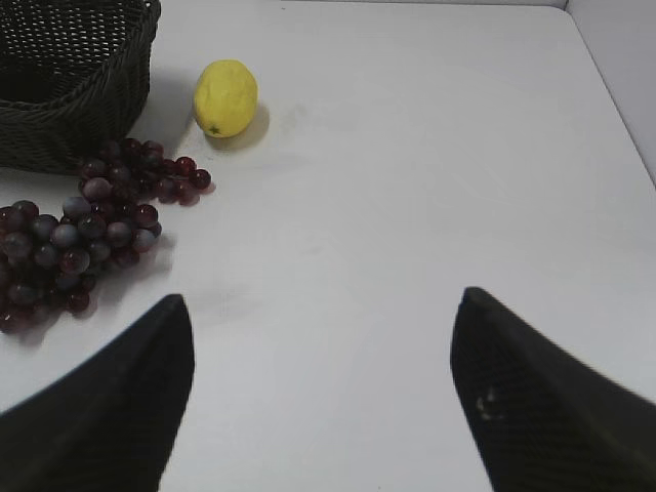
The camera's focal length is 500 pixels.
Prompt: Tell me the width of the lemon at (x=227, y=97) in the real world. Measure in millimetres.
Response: 60 mm

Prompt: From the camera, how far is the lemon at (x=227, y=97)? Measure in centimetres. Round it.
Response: 47 cm

